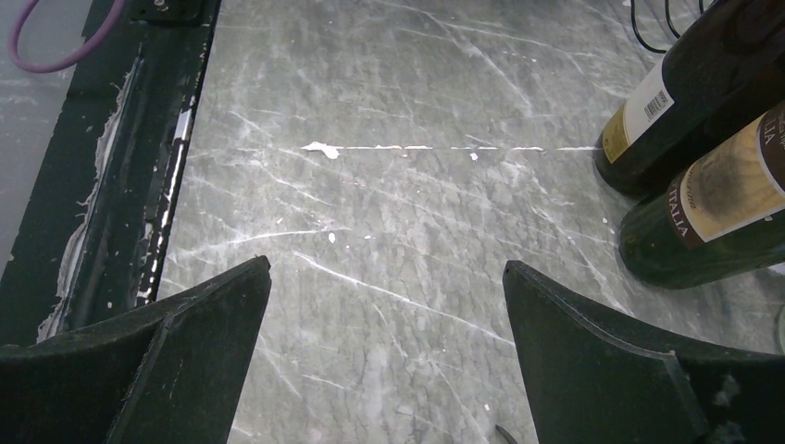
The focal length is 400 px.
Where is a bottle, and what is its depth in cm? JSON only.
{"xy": [702, 235], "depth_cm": 23.7}
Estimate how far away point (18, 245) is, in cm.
31.8
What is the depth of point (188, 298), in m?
0.103
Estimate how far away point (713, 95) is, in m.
0.235
